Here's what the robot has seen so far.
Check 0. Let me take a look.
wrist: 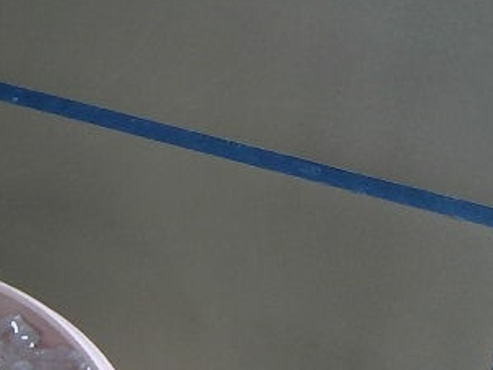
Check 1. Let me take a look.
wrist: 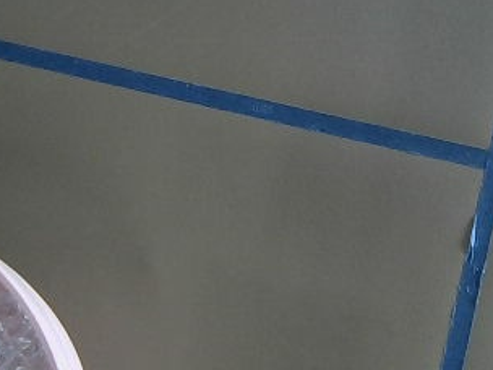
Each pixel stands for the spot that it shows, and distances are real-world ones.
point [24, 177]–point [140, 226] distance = 6.6cm.
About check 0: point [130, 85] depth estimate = 42.3cm.
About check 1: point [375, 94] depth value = 37.6cm.
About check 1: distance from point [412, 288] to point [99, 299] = 15.4cm.
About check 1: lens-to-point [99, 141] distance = 39.7cm.
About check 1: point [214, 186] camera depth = 38.3cm.
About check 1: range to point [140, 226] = 38.6cm.
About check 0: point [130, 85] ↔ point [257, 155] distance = 8.1cm.
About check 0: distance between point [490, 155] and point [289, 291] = 12.8cm.
